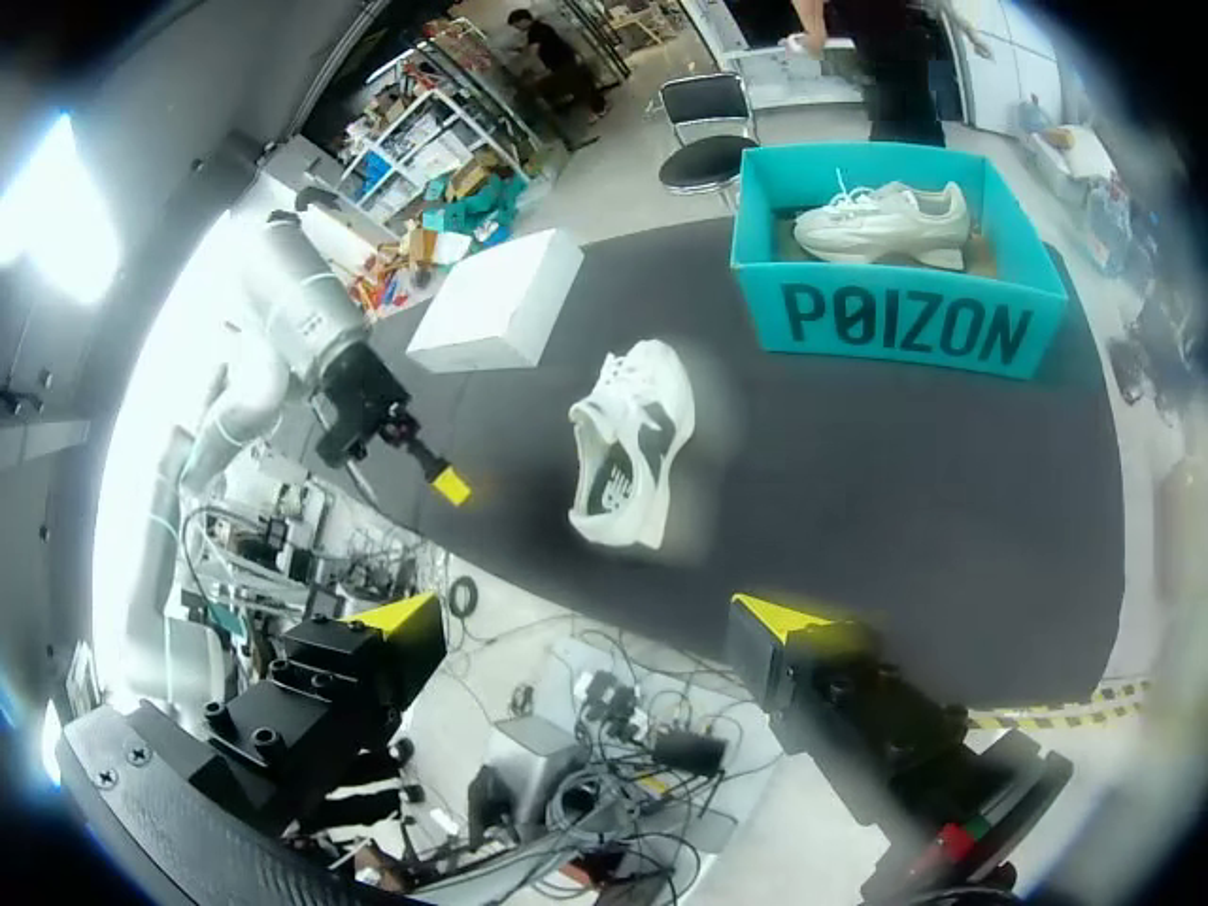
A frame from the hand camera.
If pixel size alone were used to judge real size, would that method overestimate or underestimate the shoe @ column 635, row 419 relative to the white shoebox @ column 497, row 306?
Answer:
overestimate
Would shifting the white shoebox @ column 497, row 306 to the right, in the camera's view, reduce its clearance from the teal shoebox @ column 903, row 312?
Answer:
yes
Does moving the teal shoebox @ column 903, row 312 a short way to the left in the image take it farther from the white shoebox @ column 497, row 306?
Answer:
no
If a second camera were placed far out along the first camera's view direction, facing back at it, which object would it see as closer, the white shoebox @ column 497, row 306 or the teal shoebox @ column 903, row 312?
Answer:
the white shoebox
